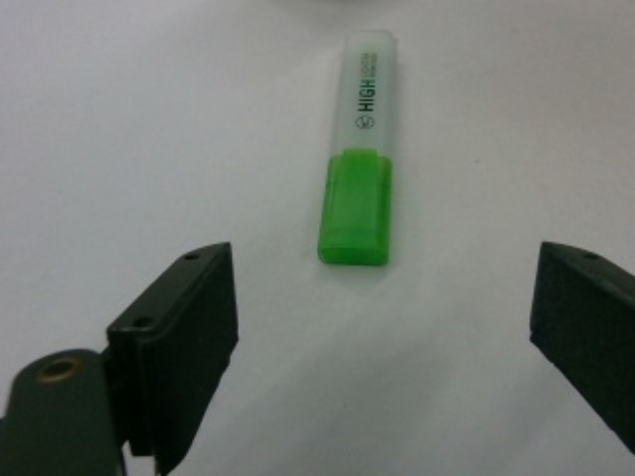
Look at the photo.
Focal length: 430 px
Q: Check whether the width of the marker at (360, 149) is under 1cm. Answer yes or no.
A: no
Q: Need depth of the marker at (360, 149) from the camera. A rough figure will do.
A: 0.17m
